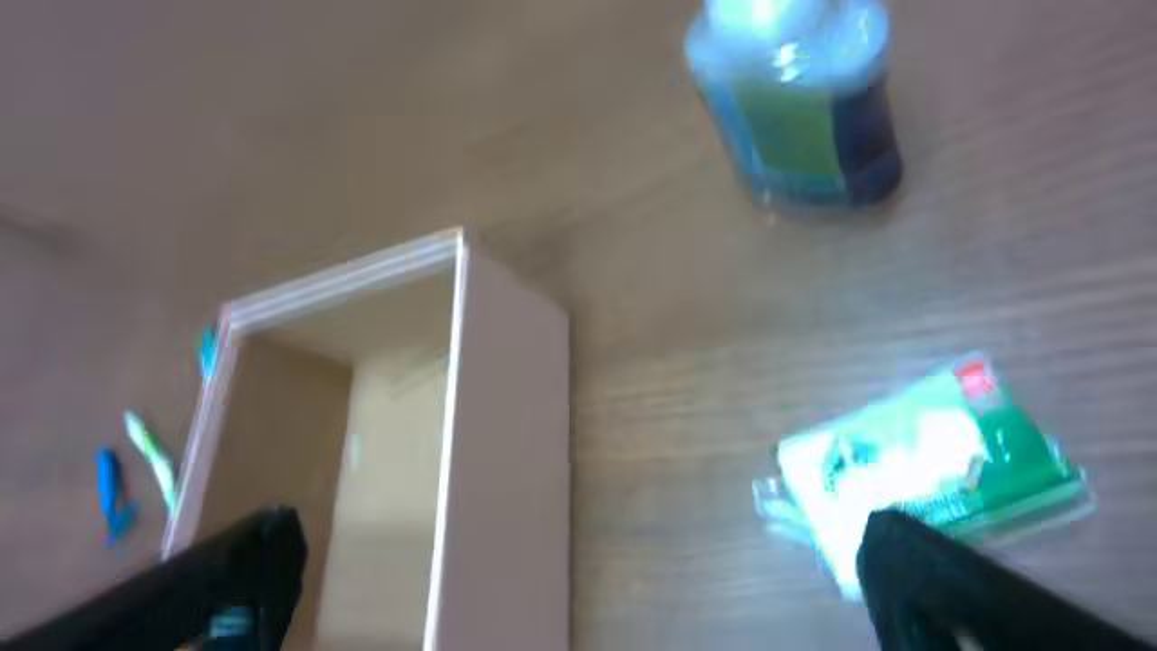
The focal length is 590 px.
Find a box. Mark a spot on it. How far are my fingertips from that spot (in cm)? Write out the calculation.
Where the fingertips would meet: pixel (572, 538), depth ≈ 9.5 cm
Box: pixel (384, 422), depth ≈ 40.3 cm
Ahead = object depth - fingertip depth = 40.3 - 9.5 = 30.8 cm
Right of the fingertips ≈ -13.0 cm
Down from the fingertips ≈ 3.3 cm
Distance = √(ahead² + right² + down²) = √(30.8² + (-13.0)² + 3.3²) = 33.6 cm
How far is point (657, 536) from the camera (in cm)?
28.5
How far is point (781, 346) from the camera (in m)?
0.288
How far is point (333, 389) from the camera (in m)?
0.412
